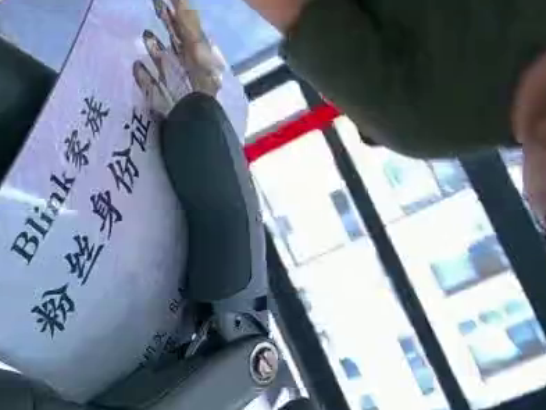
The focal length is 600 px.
Taking depth into account, the spot at pixel (503, 143) and the spot at pixel (484, 81) are nine centimetres apart.
From where the picture was taken, the spot at pixel (321, 7) is about seventy-seven centimetres away.
The z-distance from the camera to the spot at pixel (318, 20) is seventy-seven centimetres.
The range from the camera to the spot at pixel (446, 22) is seventy-five centimetres.
The 3D distance between the spot at pixel (321, 7) and the spot at pixel (446, 22) comes to fifteen centimetres.
The estimated depth of the spot at pixel (491, 103) from the camera is seventy-five centimetres.
The range from the camera to the spot at pixel (503, 143) is seventy-eight centimetres.
